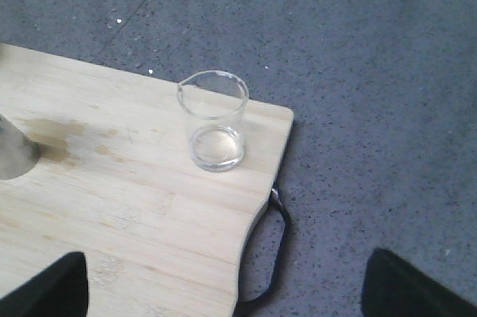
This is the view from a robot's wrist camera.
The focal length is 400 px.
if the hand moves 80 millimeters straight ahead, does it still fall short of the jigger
Yes

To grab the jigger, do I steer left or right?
Left

